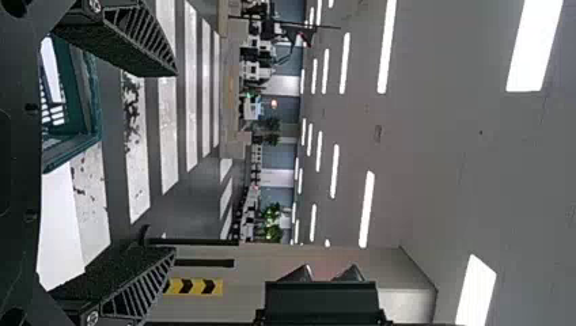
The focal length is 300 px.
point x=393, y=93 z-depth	377.7 cm.
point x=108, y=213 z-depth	213.5 cm.
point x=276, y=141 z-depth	1262.6 cm.
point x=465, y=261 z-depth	225.7 cm.
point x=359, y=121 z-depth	516.8 cm.
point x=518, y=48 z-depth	183.9 cm.
